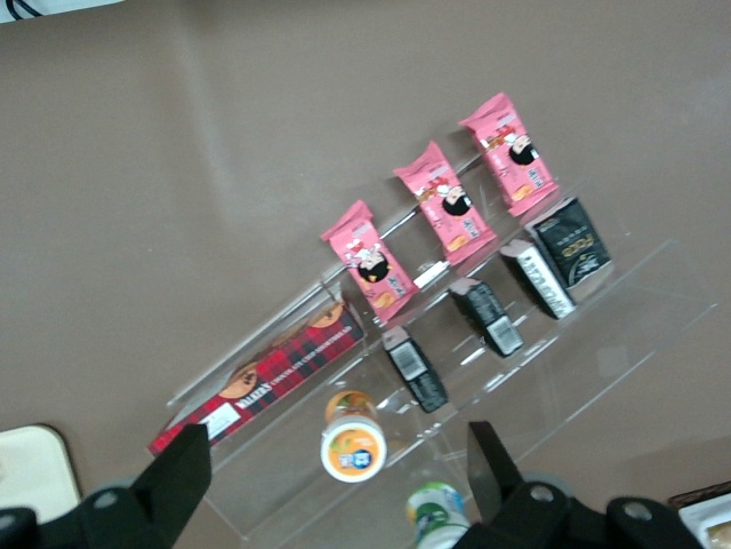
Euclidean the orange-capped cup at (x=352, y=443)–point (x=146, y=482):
0.29 m.
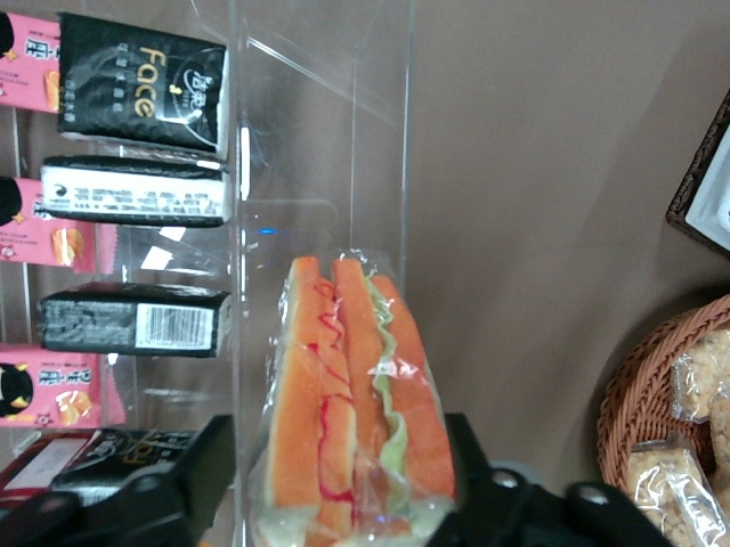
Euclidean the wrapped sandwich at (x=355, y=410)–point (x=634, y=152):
0.38 m.
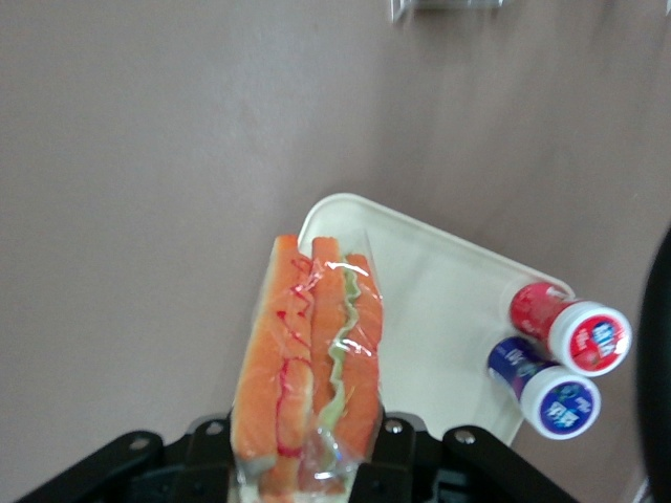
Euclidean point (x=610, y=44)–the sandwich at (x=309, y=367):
0.38 m.
